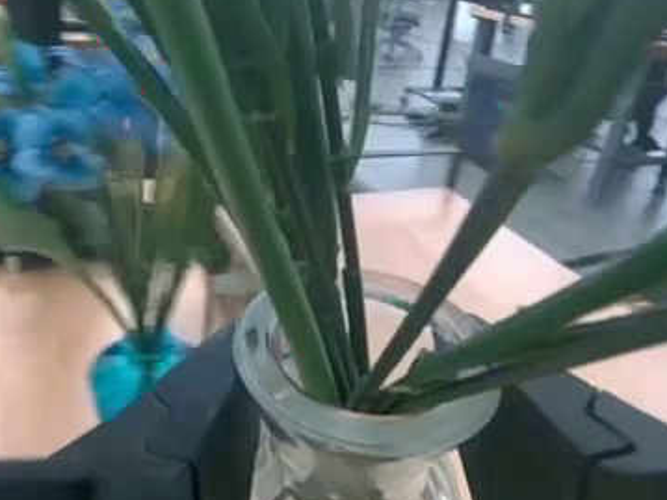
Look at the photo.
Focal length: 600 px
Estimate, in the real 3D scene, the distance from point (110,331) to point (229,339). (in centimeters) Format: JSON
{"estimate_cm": 45.5}
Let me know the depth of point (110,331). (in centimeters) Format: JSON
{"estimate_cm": 50.7}
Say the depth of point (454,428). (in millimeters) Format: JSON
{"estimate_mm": 83}
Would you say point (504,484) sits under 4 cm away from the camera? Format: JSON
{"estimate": false}
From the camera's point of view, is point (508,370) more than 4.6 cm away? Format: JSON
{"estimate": true}
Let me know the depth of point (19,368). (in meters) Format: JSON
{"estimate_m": 0.452}
